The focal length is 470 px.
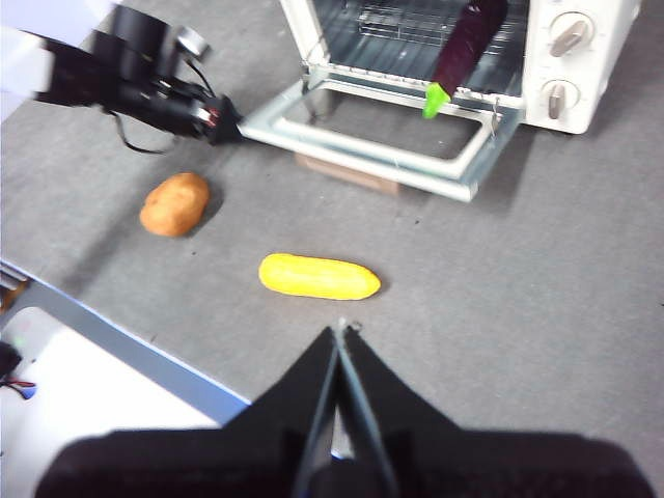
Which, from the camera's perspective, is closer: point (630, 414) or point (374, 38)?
point (630, 414)

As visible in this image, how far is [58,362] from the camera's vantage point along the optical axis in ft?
1.815

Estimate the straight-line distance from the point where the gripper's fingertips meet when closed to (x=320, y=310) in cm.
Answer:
38.0

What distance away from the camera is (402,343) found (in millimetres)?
472

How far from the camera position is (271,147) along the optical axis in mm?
648

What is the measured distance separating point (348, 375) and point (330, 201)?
1.591 ft

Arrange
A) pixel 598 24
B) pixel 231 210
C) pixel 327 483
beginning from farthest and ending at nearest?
pixel 231 210, pixel 598 24, pixel 327 483

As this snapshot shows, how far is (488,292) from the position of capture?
476 mm

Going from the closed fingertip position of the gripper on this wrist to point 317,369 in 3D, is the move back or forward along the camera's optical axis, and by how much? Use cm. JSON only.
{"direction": "back", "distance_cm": 3.2}

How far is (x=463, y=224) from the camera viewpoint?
51.9 cm

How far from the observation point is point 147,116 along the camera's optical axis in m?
0.535

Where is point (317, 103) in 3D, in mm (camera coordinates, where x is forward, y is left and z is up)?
(658, 32, 203)

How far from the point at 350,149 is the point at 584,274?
0.277 metres

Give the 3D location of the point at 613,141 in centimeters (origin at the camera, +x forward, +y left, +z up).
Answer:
(52.4, -30.5, 11.8)

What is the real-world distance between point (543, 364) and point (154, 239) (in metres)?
0.484

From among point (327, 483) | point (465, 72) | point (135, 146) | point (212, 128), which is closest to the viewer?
point (327, 483)

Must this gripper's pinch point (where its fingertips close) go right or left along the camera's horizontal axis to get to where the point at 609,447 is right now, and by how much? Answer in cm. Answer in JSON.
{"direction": "right", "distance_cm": 3.3}

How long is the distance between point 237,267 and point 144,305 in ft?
0.400

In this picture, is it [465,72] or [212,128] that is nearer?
[465,72]

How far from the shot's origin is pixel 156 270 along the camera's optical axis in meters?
0.592

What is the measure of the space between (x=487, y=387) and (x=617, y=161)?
0.289 meters

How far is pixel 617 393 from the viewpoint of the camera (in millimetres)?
406

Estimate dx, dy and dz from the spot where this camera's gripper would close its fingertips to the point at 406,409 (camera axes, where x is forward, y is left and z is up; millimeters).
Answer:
(-48, -12, -4)

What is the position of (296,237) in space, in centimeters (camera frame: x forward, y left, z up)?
(56.5, 5.4, 1.3)

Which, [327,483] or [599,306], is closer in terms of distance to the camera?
[327,483]

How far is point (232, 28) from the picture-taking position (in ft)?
2.639

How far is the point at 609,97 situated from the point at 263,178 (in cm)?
43.4
